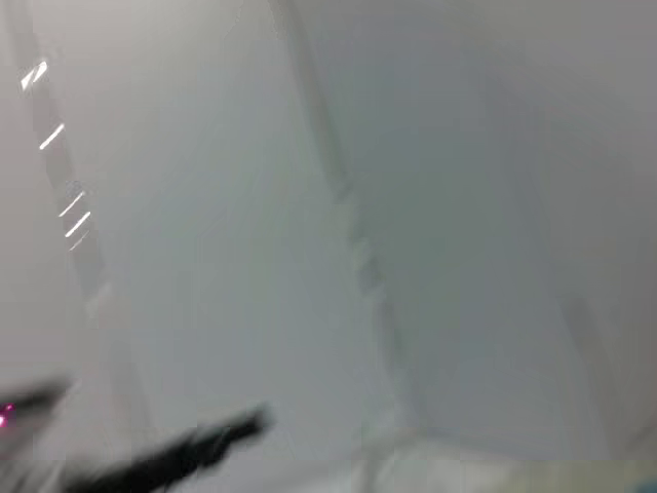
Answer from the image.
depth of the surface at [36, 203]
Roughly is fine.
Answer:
81 centimetres
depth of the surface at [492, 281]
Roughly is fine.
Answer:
75 centimetres
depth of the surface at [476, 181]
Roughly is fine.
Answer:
73 centimetres
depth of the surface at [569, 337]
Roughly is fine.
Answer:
67 centimetres
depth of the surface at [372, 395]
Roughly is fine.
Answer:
96 centimetres
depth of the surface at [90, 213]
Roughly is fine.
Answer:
84 centimetres
